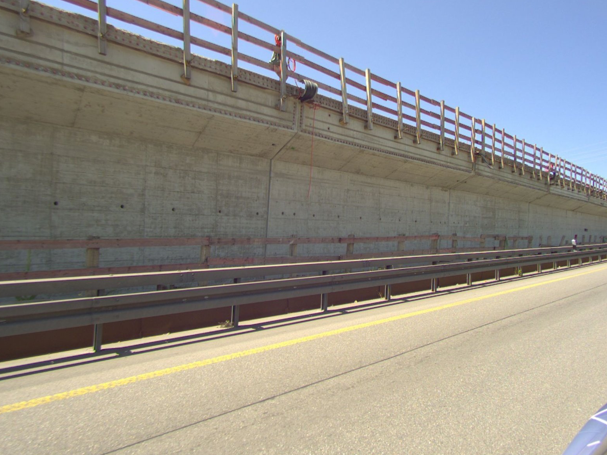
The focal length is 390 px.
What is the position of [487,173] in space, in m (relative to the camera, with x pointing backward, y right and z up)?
(-17.50, 8.18, 2.33)

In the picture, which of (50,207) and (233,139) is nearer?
(50,207)

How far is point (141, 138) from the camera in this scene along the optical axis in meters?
8.31

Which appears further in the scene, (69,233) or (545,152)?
(545,152)

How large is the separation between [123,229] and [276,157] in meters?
4.46

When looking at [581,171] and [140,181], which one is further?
[581,171]

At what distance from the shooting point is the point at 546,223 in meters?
26.1

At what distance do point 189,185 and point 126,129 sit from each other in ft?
5.92

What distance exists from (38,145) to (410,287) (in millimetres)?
9134

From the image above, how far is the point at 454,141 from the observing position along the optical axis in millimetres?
15445

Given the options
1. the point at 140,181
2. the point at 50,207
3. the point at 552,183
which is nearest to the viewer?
the point at 50,207

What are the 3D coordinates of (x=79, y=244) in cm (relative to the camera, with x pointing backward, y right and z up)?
(-625, -368, -27)

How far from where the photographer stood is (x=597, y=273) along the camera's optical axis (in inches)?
560

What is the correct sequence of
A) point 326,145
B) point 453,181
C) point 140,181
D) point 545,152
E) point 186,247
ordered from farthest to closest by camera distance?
point 545,152, point 453,181, point 326,145, point 186,247, point 140,181

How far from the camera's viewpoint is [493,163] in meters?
17.8

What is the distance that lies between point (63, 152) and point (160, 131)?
6.28 feet

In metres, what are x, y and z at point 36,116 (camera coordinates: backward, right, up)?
(-6.94, -4.89, 1.95)

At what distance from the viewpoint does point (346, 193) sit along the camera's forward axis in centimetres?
1274

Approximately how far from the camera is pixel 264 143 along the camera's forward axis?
9.90 m

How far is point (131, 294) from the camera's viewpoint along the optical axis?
8215 mm

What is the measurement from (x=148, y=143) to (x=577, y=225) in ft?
112

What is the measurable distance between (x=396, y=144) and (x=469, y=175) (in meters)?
5.70

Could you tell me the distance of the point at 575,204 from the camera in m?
29.4
